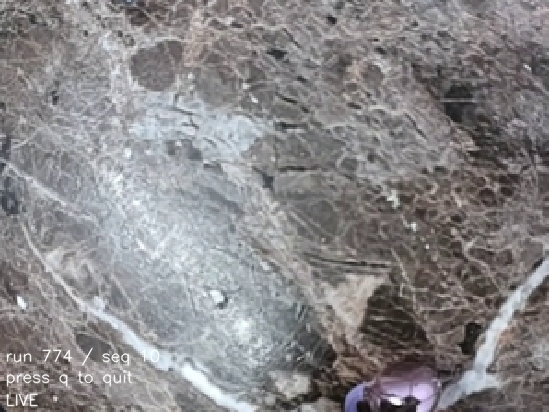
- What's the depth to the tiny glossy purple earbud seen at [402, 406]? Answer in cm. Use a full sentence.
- From the lens, the tiny glossy purple earbud seen at [402, 406] is about 9.6 centimeters away.
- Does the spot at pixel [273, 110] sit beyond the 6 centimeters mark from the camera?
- yes
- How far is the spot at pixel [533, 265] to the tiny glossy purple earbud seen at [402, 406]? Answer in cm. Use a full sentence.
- The distance of the spot at pixel [533, 265] from the tiny glossy purple earbud seen at [402, 406] is about 4.9 centimeters.
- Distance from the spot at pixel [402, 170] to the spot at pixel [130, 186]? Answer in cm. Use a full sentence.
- distance from the spot at pixel [130, 186] to the spot at pixel [402, 170] is roughly 7.5 centimeters
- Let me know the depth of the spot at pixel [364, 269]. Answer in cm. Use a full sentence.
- The z-distance from the camera to the spot at pixel [364, 269] is 11.3 centimeters.
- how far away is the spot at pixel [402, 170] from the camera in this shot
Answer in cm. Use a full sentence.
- Seen from the camera, the spot at pixel [402, 170] lies at a depth of 11.1 centimeters.
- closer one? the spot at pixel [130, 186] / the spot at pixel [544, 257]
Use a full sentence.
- Checking the spot at pixel [130, 186] against the spot at pixel [544, 257], the one with less depth is the spot at pixel [544, 257].
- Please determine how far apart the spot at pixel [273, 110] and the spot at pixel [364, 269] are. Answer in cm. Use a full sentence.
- distance from the spot at pixel [273, 110] to the spot at pixel [364, 269] is roughly 4.7 centimeters
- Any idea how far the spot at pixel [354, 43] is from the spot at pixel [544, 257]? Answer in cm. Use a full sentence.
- The spot at pixel [544, 257] lies at a distance from the spot at pixel [354, 43] of about 7.5 centimeters.
